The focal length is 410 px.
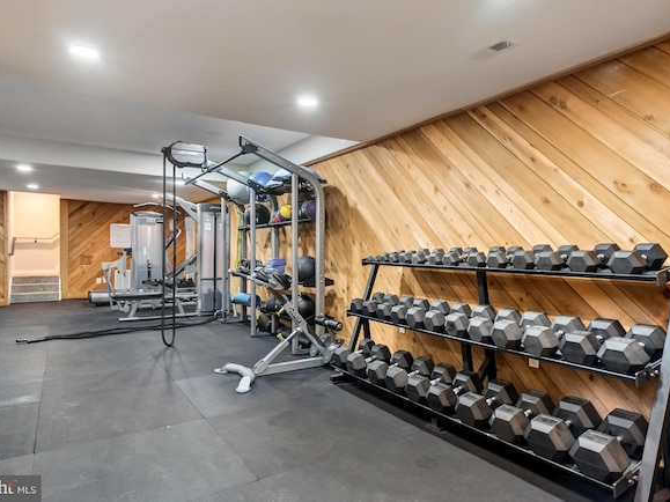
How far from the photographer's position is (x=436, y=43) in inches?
85.1

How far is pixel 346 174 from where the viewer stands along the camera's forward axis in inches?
177

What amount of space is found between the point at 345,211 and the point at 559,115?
2.34 meters

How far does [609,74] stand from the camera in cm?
232

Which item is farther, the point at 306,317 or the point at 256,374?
the point at 306,317

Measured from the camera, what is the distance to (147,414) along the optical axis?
2820 mm

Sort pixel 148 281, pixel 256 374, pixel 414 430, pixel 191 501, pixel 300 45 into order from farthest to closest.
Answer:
pixel 148 281, pixel 256 374, pixel 414 430, pixel 300 45, pixel 191 501

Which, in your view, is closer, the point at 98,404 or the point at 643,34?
the point at 643,34

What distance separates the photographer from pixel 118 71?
248 cm

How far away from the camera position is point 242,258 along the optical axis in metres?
6.33

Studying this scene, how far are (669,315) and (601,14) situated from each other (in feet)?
4.80

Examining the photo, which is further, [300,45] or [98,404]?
[98,404]

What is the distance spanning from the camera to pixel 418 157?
3552 millimetres

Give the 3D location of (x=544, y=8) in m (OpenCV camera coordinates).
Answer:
(0.92, -1.06, 1.83)

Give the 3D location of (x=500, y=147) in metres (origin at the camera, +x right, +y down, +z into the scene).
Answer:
(1.14, -0.72, 2.88)

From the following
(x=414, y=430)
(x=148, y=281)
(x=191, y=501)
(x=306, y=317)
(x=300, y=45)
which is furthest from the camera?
(x=148, y=281)

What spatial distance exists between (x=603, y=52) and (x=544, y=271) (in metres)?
1.20

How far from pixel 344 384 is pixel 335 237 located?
1703mm

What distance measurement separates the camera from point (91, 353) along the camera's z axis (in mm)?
4431

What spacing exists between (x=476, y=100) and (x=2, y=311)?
8701 millimetres

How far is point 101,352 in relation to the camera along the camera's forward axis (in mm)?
4491

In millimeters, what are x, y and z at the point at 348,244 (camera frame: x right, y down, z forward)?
(146, -67, 4401)

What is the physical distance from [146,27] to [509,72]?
79.3 inches
